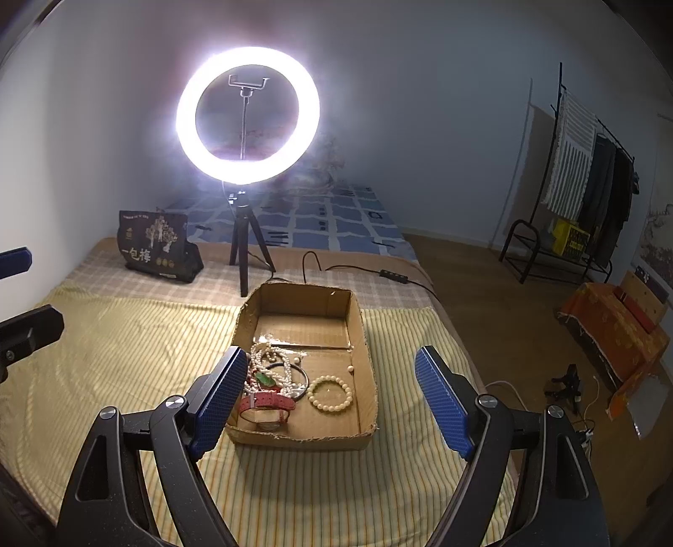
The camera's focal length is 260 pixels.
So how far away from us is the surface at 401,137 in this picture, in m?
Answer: 1.472 m
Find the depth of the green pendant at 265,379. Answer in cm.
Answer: 32.4 cm
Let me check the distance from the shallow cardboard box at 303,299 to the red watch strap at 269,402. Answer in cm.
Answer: 21.8 cm
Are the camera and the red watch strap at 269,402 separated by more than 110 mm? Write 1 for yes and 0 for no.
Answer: 1
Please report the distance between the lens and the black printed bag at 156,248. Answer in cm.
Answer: 46.5 cm
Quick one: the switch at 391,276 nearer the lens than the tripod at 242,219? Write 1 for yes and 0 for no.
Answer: 0
